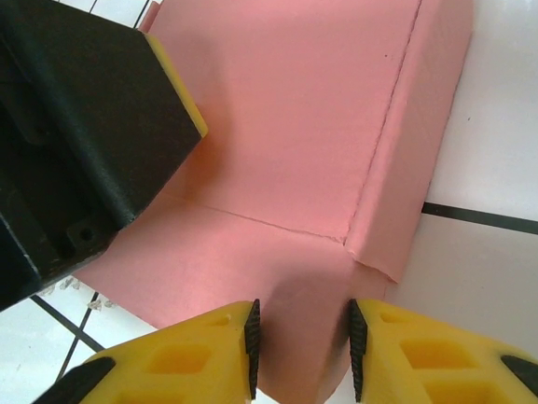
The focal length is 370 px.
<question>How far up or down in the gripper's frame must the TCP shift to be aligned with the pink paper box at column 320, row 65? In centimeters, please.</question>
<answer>You'd move 5 cm up.</answer>
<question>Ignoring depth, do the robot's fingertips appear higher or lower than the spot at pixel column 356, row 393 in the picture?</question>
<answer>The robot's fingertips are higher in the picture.</answer>
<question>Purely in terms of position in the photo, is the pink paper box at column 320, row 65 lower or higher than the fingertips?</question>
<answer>In the photo, the pink paper box at column 320, row 65 appears higher than the fingertips.</answer>
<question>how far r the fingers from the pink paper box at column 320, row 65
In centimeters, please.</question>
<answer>7 cm, roughly.</answer>
